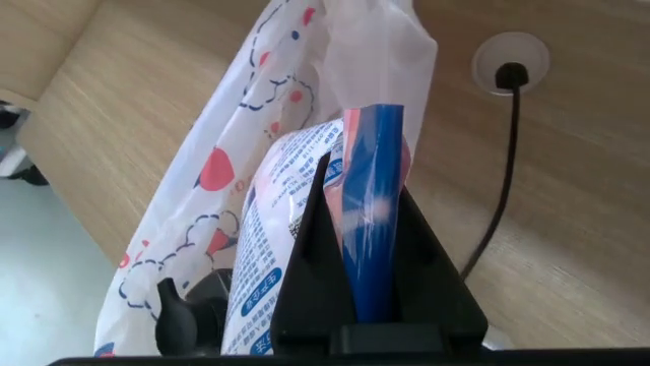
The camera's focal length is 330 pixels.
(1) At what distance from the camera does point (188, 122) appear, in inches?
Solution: 12.8
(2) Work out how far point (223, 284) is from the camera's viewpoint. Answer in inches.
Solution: 7.8
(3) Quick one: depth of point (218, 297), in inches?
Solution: 7.7
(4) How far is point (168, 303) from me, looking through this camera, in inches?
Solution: 7.2
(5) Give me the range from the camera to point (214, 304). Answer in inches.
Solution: 7.5
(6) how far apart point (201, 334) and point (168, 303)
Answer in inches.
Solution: 1.0
